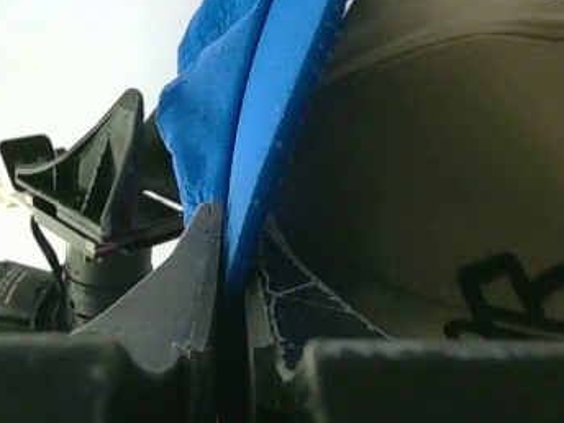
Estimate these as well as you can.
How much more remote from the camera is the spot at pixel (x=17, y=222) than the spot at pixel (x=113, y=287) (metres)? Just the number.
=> 0.632
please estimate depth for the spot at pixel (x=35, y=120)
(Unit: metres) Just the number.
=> 0.981
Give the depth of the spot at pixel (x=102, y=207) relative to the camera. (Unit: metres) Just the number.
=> 0.361
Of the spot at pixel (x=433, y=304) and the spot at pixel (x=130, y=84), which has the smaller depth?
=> spot at pixel (x=433, y=304)
